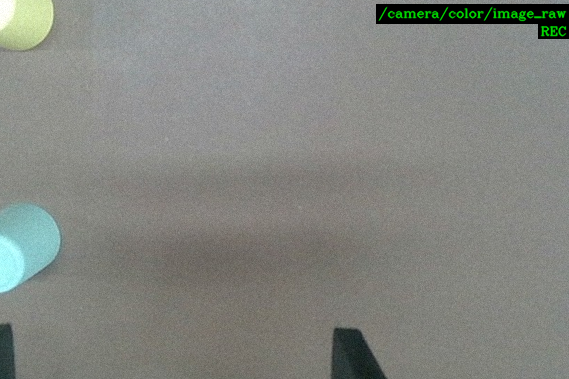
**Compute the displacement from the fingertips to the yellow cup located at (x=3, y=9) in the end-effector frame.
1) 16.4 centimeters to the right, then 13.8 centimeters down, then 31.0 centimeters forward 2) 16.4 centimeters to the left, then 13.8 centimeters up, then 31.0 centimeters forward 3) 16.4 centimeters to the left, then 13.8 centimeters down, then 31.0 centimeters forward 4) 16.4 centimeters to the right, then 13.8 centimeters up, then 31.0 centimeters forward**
2) 16.4 centimeters to the left, then 13.8 centimeters up, then 31.0 centimeters forward

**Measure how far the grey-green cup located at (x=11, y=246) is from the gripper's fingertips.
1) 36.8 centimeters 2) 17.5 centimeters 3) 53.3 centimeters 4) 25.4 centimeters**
1) 36.8 centimeters

